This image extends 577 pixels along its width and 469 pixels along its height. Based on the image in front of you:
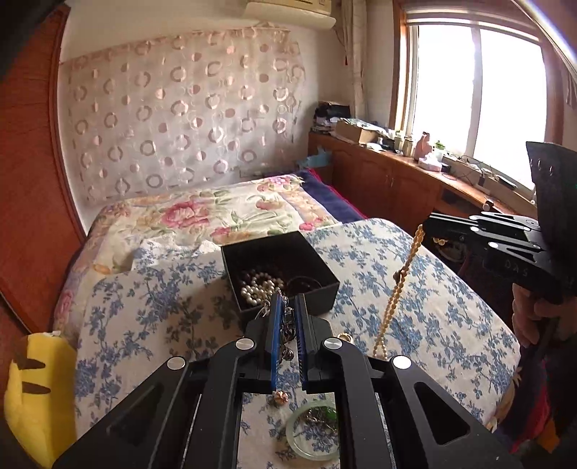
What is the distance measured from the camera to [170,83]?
4.287ft

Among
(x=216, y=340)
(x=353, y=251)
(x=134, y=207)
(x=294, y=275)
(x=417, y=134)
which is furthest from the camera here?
(x=417, y=134)

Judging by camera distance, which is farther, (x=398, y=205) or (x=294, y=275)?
(x=398, y=205)

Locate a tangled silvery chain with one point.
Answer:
(287,327)

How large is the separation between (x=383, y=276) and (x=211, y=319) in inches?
11.40

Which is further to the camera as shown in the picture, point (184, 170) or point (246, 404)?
point (184, 170)

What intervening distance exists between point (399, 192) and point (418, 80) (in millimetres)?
1172

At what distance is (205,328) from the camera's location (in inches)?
10.55

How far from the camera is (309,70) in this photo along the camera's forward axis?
5.680 feet

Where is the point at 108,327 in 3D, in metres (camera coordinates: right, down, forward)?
(-0.274, 0.125, 0.238)

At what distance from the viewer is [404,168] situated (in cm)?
129.7

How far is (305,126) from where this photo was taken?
6.857ft

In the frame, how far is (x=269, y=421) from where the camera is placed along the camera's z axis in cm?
17.7

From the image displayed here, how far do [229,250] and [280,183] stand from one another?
1.181m

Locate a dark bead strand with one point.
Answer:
(303, 283)

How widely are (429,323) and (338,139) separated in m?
1.881

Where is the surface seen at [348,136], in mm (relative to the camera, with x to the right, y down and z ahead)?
(526, -946, 1705)

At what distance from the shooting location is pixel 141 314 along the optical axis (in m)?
0.271

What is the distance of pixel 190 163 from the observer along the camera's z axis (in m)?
1.819

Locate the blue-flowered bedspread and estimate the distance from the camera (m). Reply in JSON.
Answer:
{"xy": [152, 303], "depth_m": 0.289}
